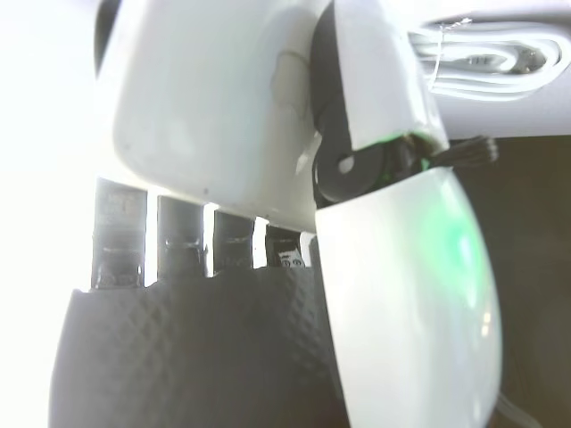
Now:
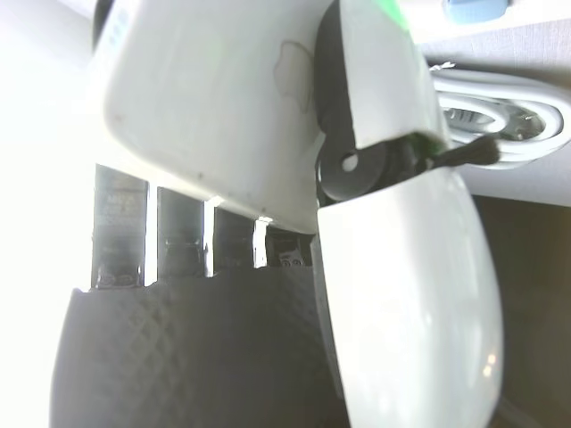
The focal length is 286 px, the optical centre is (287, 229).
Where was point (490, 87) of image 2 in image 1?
[501, 33]
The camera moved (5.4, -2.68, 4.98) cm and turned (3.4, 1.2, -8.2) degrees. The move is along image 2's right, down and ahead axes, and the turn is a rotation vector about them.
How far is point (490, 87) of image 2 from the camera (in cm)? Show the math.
In image 1: (501, 33)
Lens distortion: too large to triangulate
Depth by eye ≈ 15.5 cm
